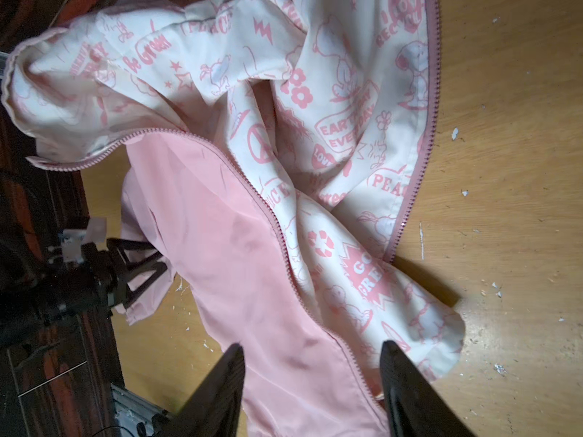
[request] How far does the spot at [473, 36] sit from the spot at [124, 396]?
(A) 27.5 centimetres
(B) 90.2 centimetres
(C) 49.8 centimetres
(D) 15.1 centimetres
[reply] B
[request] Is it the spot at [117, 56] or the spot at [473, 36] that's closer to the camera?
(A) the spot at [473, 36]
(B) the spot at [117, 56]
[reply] A
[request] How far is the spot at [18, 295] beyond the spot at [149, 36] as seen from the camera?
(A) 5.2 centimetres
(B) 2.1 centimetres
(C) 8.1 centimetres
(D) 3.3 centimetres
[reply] C
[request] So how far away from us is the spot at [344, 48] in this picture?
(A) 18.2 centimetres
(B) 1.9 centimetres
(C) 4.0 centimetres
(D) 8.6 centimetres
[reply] A
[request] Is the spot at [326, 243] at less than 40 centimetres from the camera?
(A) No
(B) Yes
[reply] B
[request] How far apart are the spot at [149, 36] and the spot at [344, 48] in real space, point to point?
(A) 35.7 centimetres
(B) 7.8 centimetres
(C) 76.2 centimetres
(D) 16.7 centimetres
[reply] D
